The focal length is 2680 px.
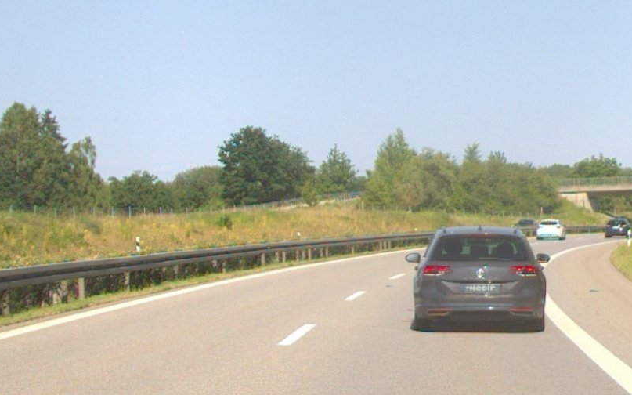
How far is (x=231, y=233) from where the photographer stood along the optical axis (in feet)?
227

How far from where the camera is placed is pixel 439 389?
23033 mm

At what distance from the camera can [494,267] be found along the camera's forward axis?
34.0 m

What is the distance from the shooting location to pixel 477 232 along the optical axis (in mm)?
34289

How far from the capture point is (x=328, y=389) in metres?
22.9
